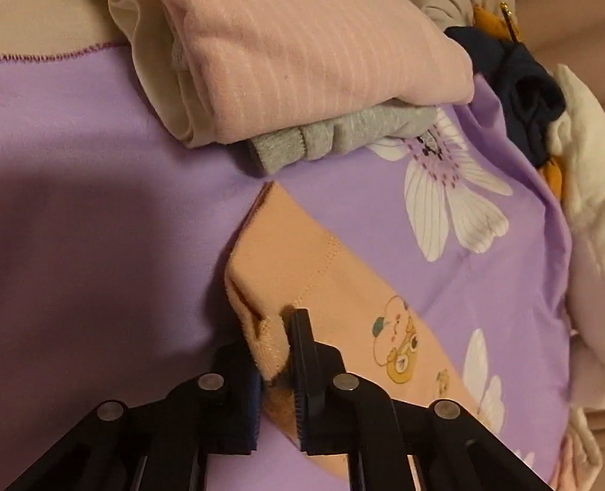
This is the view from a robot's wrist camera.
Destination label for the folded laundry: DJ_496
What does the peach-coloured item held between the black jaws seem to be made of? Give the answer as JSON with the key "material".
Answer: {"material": "soft fabric"}
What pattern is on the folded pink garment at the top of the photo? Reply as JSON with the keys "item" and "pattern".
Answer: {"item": "folded pink garment", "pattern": "thin pale stripes"}
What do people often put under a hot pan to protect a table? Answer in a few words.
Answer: A trivet or heatproof mat
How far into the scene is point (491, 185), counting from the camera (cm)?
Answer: about 32.0 cm
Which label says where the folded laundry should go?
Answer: The folded laundry should go to DJ_496.
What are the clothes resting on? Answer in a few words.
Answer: A purple floral sheet
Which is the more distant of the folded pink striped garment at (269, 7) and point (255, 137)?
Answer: point (255, 137)
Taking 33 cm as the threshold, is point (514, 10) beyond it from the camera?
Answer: yep
